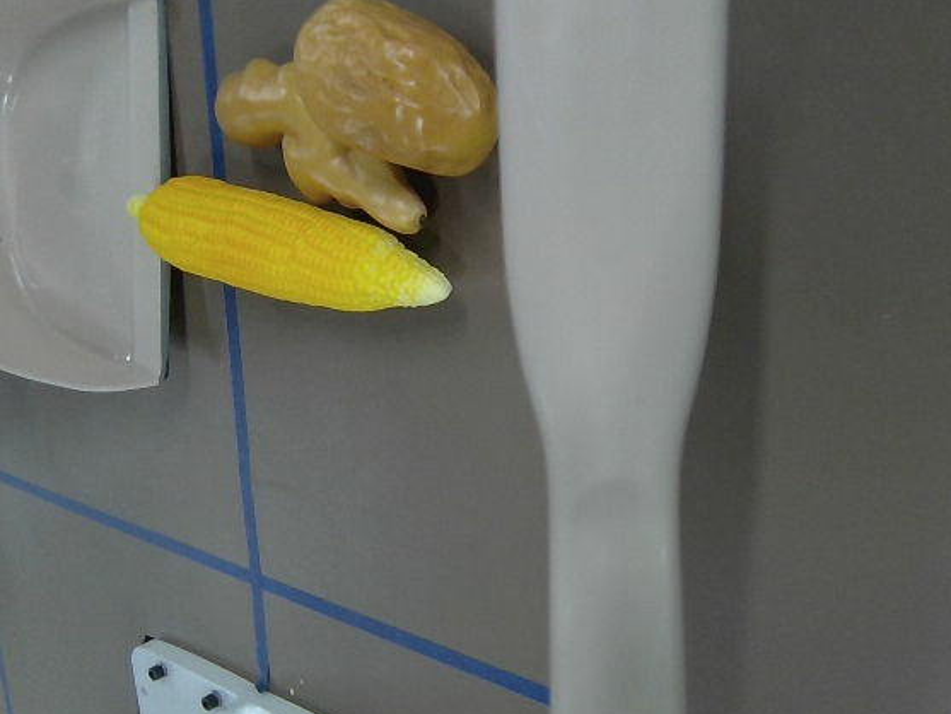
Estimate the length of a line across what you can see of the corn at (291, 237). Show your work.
Real size ~ 4.6 cm
Opposite edges: (275, 298), (301, 204)
Size in the image = sqrt((301 - 275)**2 + (298 - 204)**2) = 98 px
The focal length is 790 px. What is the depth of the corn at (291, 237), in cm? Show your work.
Distance = focal length * real size / size in the image = 790 * 4.6 / 98 = 37.1 cm
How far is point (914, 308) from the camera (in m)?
0.26
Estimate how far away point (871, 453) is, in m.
0.28
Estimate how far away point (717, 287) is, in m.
0.30
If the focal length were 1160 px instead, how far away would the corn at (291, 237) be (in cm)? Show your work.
Distance = focal length * real size / size in the image = 1160 * 4.6 / 98 = 54.4 cm
